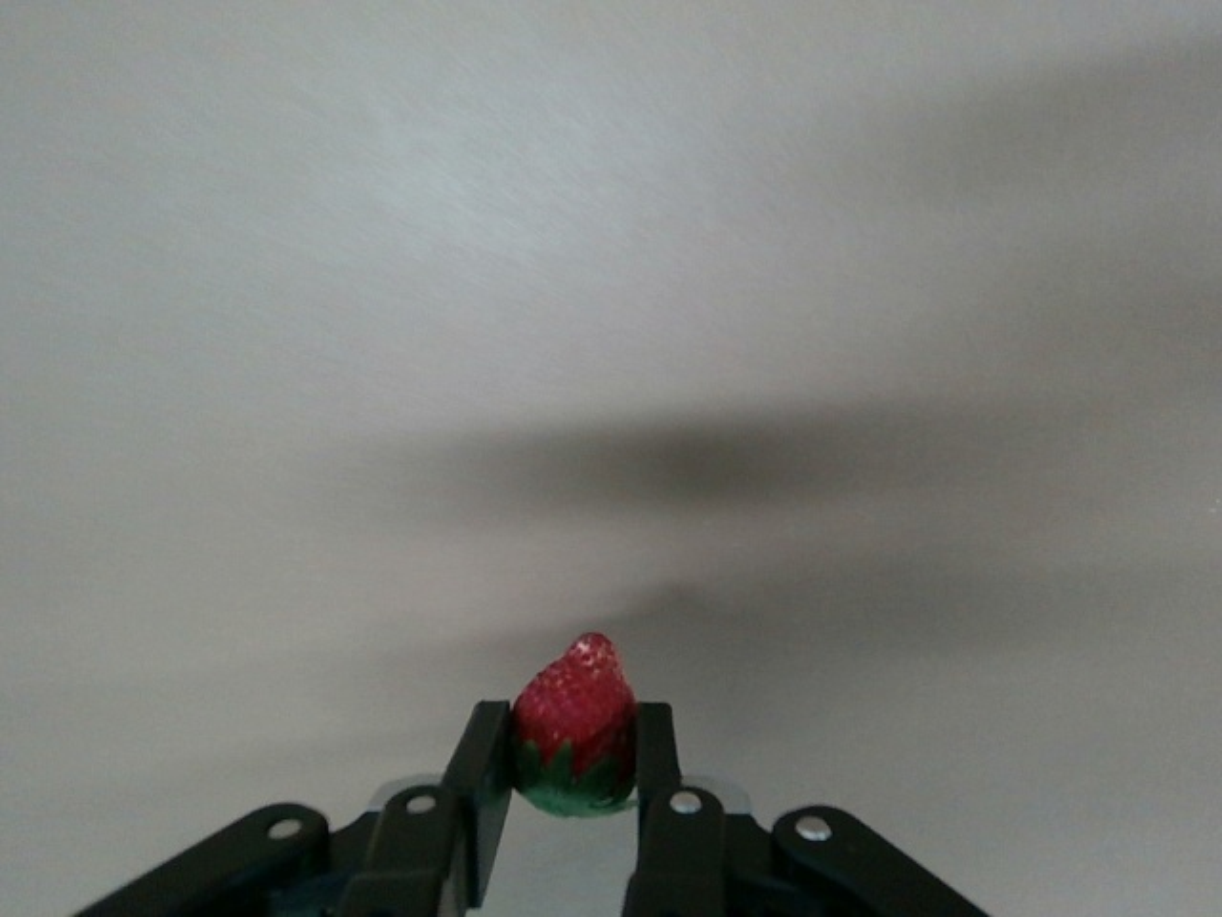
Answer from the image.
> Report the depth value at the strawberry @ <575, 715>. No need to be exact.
15 cm
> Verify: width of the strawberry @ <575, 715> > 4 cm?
no
